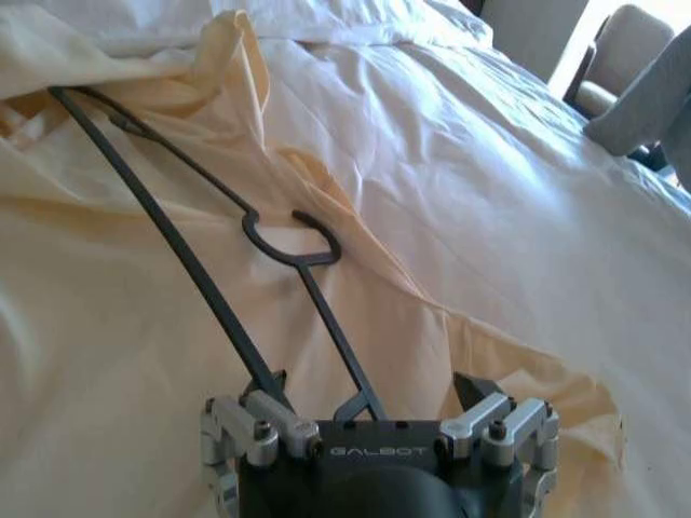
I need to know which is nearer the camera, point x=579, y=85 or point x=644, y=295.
Point x=644, y=295.
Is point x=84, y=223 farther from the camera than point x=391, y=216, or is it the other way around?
Point x=391, y=216.
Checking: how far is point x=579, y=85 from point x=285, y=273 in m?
2.837 m.
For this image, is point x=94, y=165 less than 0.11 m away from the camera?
Nope.
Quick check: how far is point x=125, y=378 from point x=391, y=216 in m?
0.266 m.
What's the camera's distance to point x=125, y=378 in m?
0.197 m.
